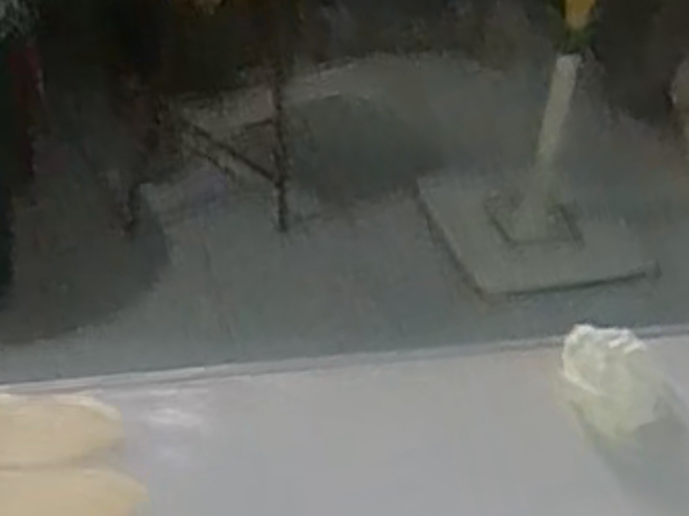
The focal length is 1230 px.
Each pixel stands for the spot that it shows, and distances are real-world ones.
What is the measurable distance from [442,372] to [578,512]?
0.486 ft

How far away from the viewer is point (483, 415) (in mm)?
858

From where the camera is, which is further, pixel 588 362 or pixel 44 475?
pixel 588 362

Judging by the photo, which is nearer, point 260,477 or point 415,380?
point 260,477

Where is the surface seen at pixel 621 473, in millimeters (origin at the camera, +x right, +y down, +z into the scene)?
(188, 146, 837)

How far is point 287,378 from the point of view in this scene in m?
0.882

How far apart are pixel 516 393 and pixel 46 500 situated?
33.7 centimetres

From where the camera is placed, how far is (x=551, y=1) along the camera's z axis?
2252 millimetres

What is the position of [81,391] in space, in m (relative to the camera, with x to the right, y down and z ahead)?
(-0.183, 0.093, 0.844)

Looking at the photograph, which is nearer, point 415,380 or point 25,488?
point 25,488

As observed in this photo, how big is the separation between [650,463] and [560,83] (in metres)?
1.683

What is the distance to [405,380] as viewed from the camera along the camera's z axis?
88.4 centimetres

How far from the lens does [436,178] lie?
99.10 inches

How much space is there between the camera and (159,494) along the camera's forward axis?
0.767 meters

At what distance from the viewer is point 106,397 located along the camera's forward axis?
33.18 inches

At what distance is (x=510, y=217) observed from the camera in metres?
2.489

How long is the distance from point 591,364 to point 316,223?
165.3cm

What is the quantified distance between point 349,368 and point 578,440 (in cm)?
17.1

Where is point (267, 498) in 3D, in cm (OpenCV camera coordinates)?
(-4.9, 15.3, 77.4)

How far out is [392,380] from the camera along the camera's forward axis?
88.3cm

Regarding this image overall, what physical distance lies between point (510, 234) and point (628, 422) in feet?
5.381
